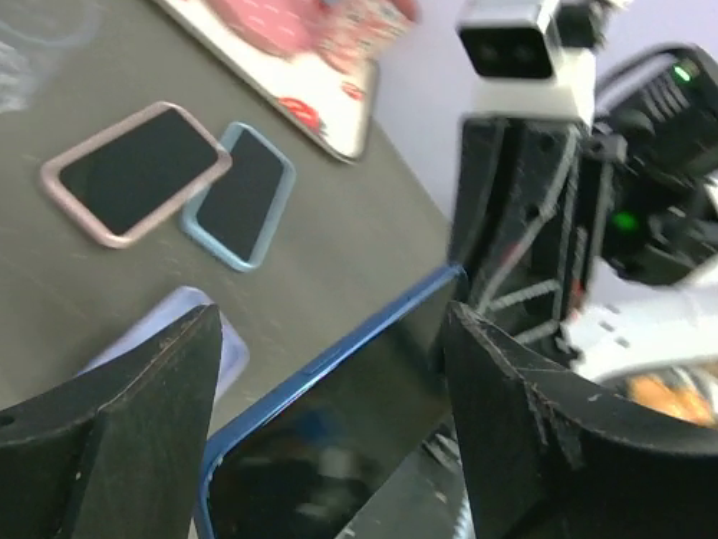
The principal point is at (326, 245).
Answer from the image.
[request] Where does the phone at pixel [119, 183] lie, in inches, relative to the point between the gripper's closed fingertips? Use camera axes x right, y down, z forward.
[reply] (-6.1, -2.6, 10.5)
